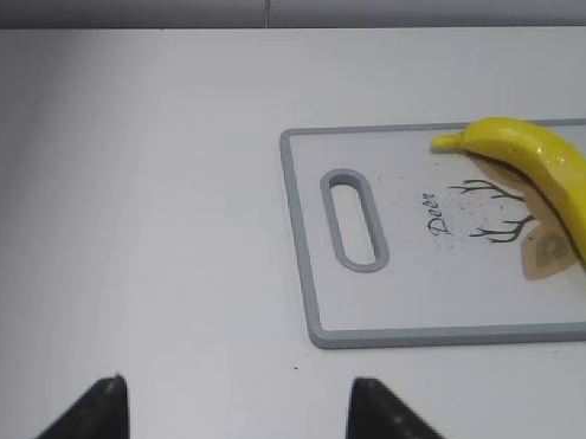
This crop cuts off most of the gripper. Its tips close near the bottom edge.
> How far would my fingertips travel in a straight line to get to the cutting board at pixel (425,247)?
35.6cm
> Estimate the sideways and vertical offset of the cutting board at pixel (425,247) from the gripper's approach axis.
right 14.6cm and down 6.8cm
